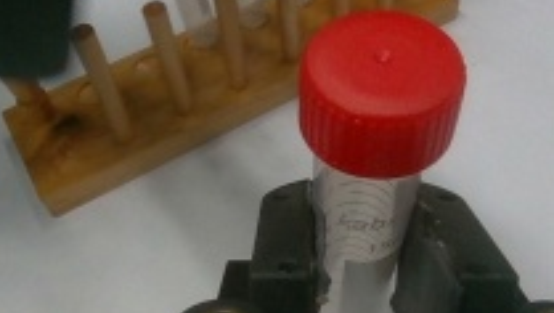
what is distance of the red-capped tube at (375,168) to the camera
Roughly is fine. 6cm
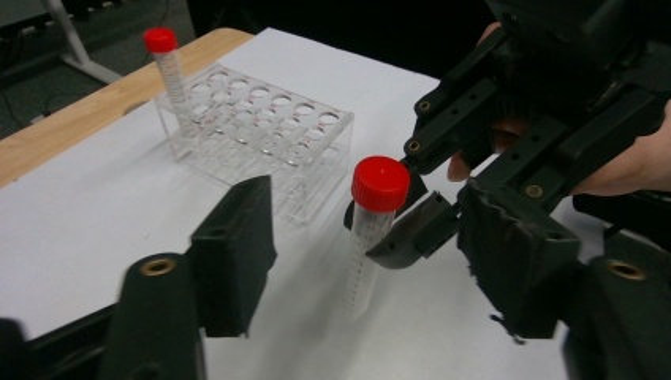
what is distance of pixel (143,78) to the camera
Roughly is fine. 47cm
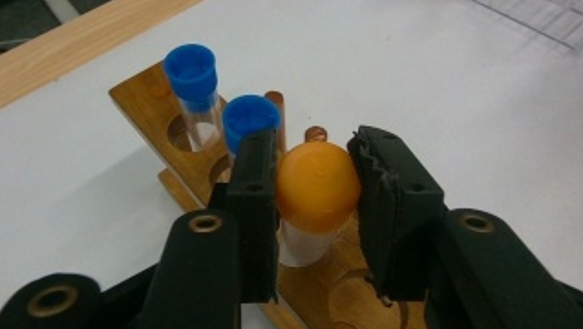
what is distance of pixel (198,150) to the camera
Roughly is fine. 15cm
